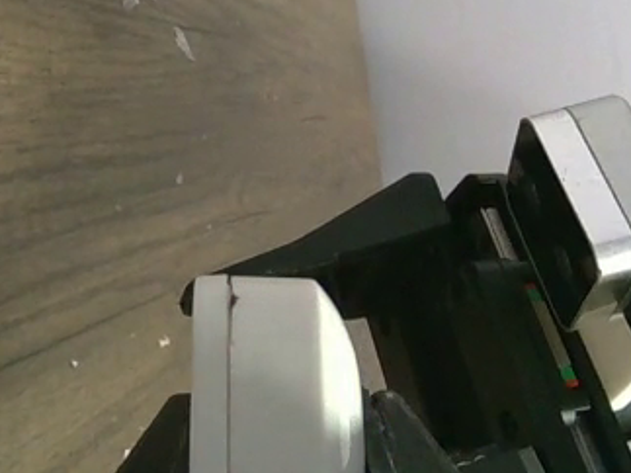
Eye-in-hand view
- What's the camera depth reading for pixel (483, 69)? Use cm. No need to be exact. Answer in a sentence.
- The depth of pixel (483, 69) is 77 centimeters.
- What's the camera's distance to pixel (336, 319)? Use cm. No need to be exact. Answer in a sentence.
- The z-distance from the camera to pixel (336, 319) is 8 centimeters.
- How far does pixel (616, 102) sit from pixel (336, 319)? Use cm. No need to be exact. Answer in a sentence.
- Measured point to point, pixel (336, 319) and pixel (616, 102) are 12 centimeters apart.
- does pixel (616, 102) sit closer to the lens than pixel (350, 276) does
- Yep
